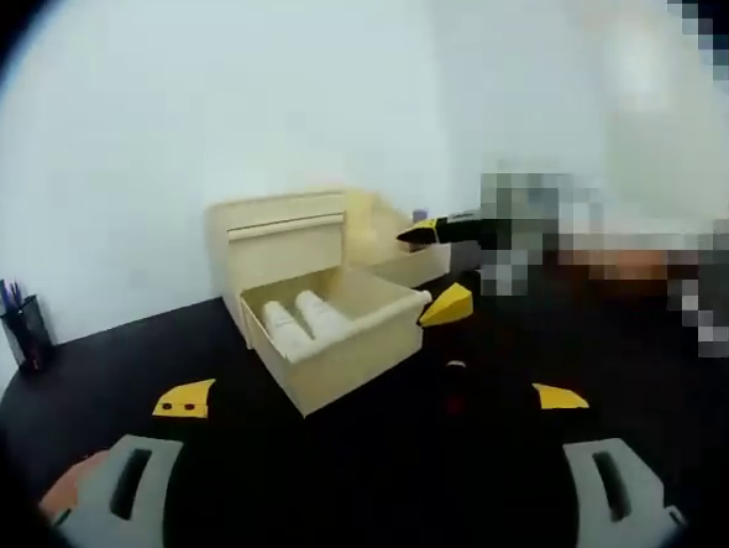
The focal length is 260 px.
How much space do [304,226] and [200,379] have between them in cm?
18.1

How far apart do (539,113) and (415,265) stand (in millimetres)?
603

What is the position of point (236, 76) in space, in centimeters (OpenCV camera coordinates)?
(-22.8, -34.6, 32.2)

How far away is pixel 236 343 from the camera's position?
0.257m

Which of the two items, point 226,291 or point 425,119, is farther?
point 425,119

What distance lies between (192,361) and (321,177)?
1.322 feet

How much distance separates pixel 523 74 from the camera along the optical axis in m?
0.480

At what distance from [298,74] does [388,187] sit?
0.343m

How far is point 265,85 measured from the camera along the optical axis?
0.362 meters

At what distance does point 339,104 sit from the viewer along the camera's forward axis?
475 millimetres

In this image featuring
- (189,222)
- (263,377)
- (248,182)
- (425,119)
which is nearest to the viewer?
(263,377)

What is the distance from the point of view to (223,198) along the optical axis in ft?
1.220

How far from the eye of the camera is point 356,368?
0.179 m

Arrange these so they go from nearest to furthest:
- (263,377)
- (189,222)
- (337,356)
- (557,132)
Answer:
(337,356) < (263,377) < (189,222) < (557,132)

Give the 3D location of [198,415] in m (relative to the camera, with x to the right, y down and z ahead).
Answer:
(-0.061, 0.052, 0.071)

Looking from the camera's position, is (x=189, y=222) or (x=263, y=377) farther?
(x=189, y=222)

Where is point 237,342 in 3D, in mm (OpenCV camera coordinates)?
(-141, 76, 261)

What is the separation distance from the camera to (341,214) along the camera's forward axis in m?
0.282

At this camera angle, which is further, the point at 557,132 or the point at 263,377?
the point at 557,132

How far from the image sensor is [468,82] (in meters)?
0.611

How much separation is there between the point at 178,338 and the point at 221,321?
67 mm

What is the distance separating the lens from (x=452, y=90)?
660mm

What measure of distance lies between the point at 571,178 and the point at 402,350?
67.8cm
